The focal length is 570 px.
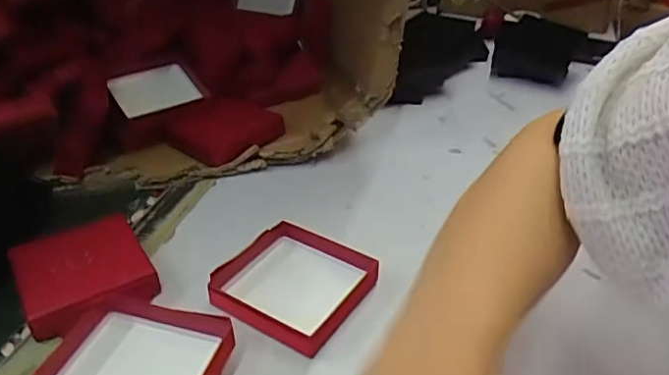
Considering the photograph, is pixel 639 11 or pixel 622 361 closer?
pixel 622 361

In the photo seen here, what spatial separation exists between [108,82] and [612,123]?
1.626 ft

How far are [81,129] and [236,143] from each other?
14.8cm

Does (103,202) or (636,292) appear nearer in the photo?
(636,292)

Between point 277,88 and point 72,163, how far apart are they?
239 mm

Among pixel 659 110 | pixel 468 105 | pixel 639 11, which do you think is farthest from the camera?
pixel 639 11

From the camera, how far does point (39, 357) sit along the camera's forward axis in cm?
37.1

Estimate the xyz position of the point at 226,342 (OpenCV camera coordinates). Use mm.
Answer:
(-66, 95, 345)

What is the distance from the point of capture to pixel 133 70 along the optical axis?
615 mm

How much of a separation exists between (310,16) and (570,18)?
0.40 m

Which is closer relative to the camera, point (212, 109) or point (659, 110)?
point (659, 110)

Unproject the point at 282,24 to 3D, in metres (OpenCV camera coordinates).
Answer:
(-0.063, -0.196, 0.690)

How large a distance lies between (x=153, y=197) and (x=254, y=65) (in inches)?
7.62

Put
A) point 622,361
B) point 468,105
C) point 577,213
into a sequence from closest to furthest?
point 577,213
point 622,361
point 468,105

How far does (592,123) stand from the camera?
274 millimetres

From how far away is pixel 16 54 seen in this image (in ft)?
1.84

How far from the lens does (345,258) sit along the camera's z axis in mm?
446

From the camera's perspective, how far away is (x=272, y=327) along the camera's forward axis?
382 mm

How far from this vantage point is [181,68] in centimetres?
63.0

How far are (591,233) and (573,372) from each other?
134 mm

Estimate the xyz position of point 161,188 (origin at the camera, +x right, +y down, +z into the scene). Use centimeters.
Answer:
(-16.8, 0.1, 54.8)

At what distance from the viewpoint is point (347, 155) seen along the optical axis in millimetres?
579

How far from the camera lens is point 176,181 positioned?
548 mm
